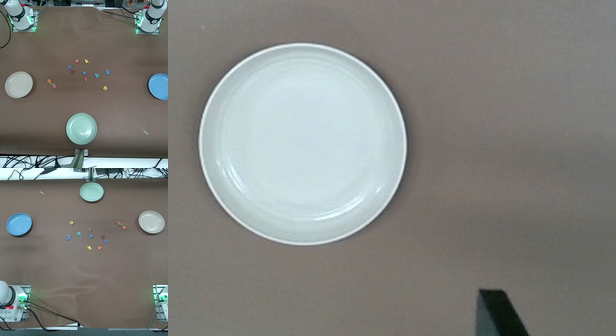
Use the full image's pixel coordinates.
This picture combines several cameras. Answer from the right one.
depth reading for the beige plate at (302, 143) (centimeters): 55
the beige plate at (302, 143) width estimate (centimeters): 20
